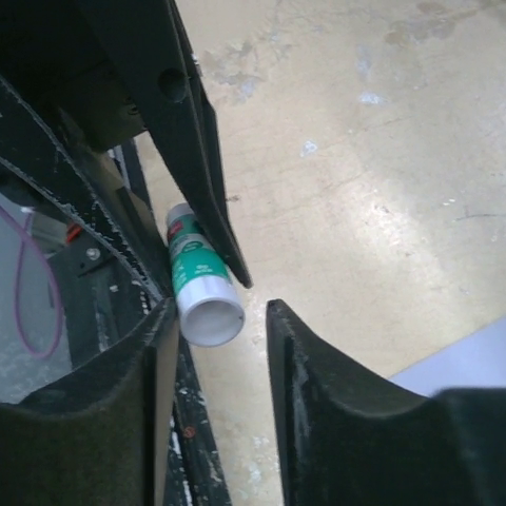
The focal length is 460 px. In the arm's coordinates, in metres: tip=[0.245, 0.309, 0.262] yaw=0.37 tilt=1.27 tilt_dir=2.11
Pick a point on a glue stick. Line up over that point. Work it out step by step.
Glue stick: pixel (211, 310)
Going straight down, the gripper lands at: (222, 340)
Gap right in the image ≈ 0.004 m
Gap up in the image ≈ 0.005 m
Image right, in the arm's axes = (cos(yaw), sin(yaw)) = (cos(0.37), sin(0.37)) = (0.932, 0.362)
Image up, in the arm's axes = (-sin(yaw), cos(yaw)) = (-0.362, 0.932)
Move = gap right · image right + gap up · image up = 0.004 · (0.932, 0.362) + 0.005 · (-0.362, 0.932) = (0.002, 0.006) m
Goal = tip + move = (0.245, 0.309) + (0.002, 0.006) = (0.247, 0.315) m
Length of the move = √(0.002² + 0.006²) = 0.006 m
Lined up already (within 0.02 m)? 0.006 < 0.02, so yes
